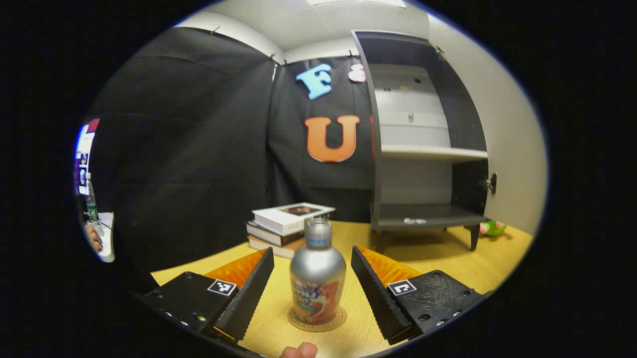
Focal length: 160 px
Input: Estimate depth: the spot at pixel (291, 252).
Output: The depth of the spot at pixel (291, 252) is 41.6 cm.
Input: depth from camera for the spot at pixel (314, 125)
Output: From the viewpoint of this photo, the spot at pixel (314, 125) is 88.4 cm away.
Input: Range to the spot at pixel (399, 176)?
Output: The camera's distance to the spot at pixel (399, 176) comes out to 56.4 cm.
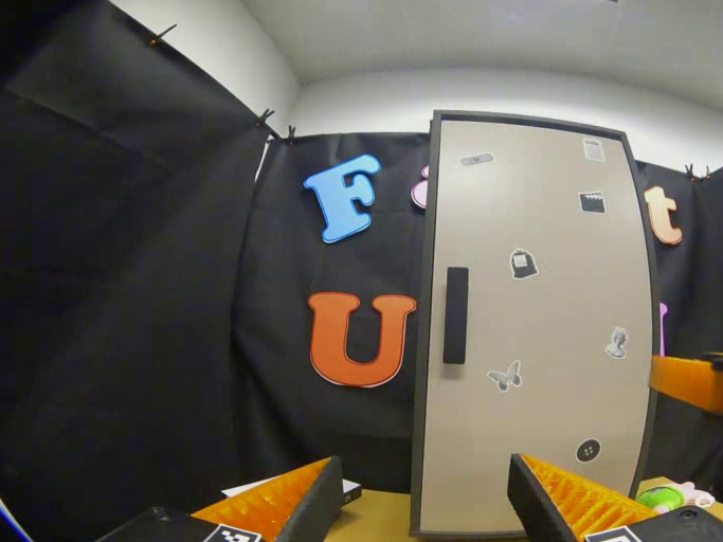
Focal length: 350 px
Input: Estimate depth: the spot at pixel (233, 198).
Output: The depth of the spot at pixel (233, 198) is 106.2 cm.
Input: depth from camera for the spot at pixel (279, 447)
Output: From the viewpoint of this photo, the spot at pixel (279, 447) is 91.9 cm away.
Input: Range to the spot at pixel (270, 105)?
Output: The camera's distance to the spot at pixel (270, 105) comes out to 176.7 cm.
